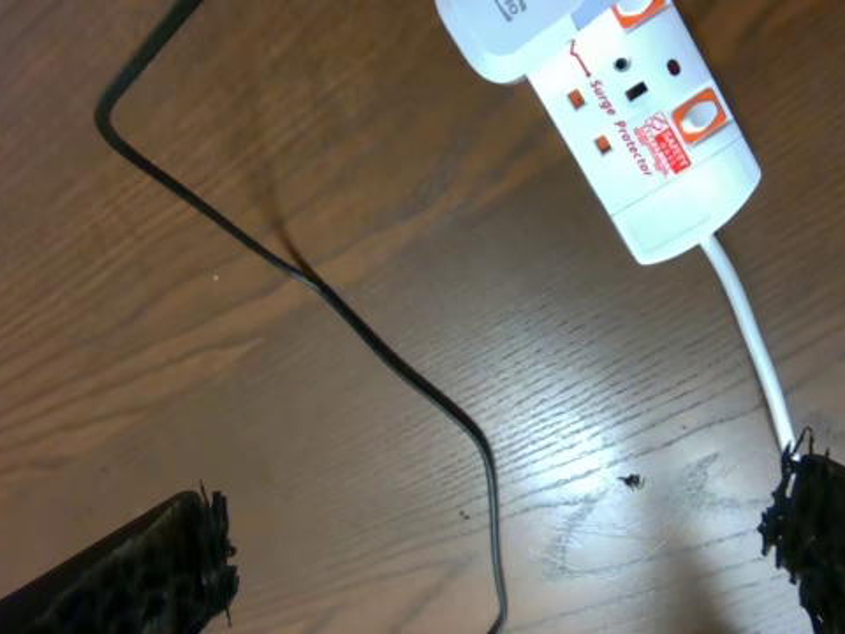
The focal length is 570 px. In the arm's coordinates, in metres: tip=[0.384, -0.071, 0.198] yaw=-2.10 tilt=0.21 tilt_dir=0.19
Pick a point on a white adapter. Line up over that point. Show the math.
White adapter: pixel (604, 53)
Spot straight below the gripper: (540, 275)
Offset right in the picture ≈ 0.024 m
Offset up in the picture ≈ 0.101 m
Picture right, in the arm's axes = (cos(yaw), sin(yaw)) = (cos(-2.10), sin(-2.10)) = (-0.505, -0.863)
Picture up, in the arm's axes = (-sin(yaw), cos(yaw)) = (0.863, -0.505)
Move = offset right · picture right + offset up · picture up = 0.024 · (-0.505, -0.863) + 0.101 · (0.863, -0.505) = (0.075, -0.072) m
Goal = tip + move = (0.384, -0.071) + (0.075, -0.072) = (0.459, -0.143) m
Distance to move = √(0.075² + (-0.072)²) = 0.104 m
Lined up to begin with (within 0.02 m)? 0.104 ≥ 0.02, so no
